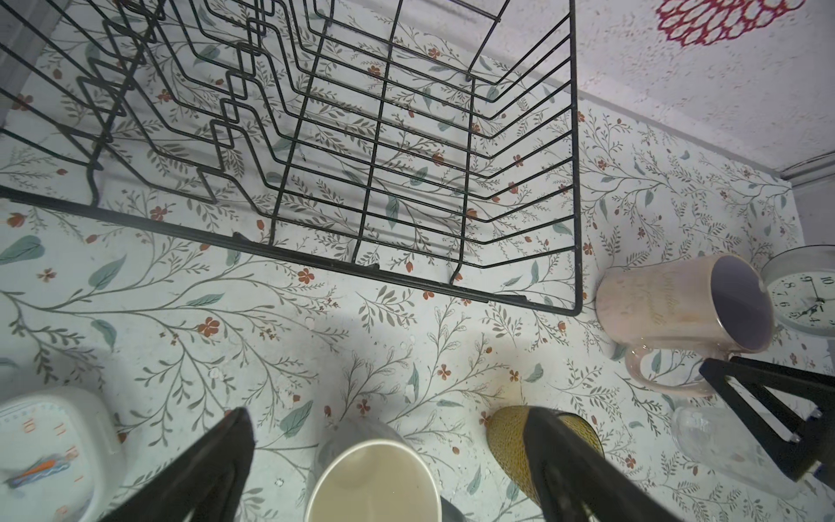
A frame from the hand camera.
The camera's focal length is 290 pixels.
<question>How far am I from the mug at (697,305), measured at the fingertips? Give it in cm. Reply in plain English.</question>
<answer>The mug at (697,305) lies roughly 31.9cm from the fingertips.</answer>
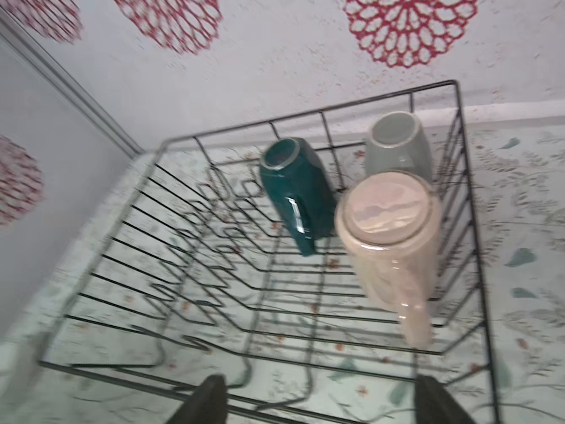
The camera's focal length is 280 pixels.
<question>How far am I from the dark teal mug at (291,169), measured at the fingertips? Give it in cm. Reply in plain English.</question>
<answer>The dark teal mug at (291,169) lies roughly 24.7cm from the fingertips.</answer>
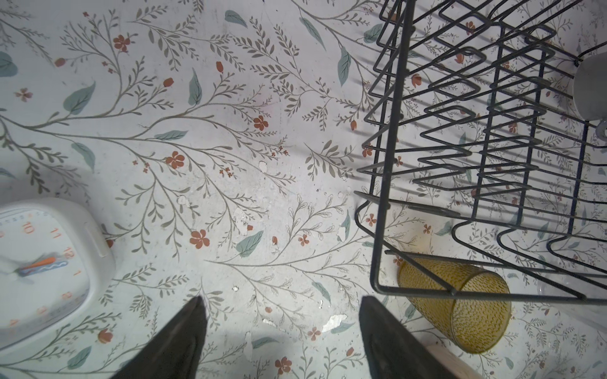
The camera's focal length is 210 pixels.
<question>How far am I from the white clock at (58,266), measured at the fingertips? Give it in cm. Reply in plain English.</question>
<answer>The white clock at (58,266) lies roughly 18.5cm from the fingertips.</answer>
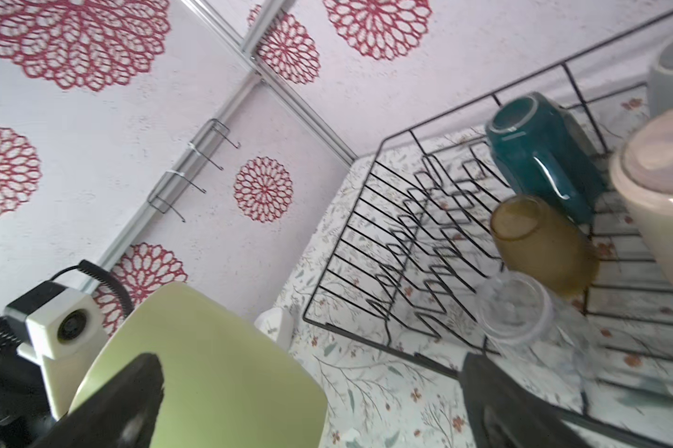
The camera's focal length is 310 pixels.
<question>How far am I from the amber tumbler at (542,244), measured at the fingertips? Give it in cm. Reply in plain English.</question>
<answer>The amber tumbler at (542,244) lies roughly 26.7cm from the fingertips.</answer>
